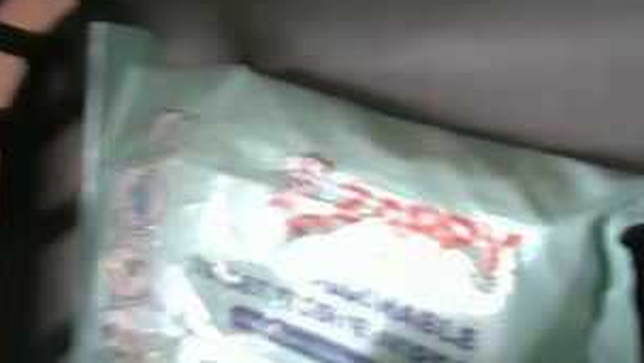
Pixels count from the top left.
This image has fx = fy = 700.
Prompt: Tell which is farther away: the point at (x=129, y=54) or the point at (x=604, y=22).
Response: point at (x=129, y=54)

Prompt: Depth order question: does the point at (x=350, y=3) come after the point at (x=598, y=184) going away from the camera?
Response: Yes

Prompt: how far is the point at (x=195, y=150) from the point at (x=129, y=54) in real life
Report lengths in centimeters. No need to be exact.
Response: 3

Prompt: Tell me the distance from the viewpoint to the point at (x=212, y=86). Report lengths in centimeters. No need to be exact.
Response: 15

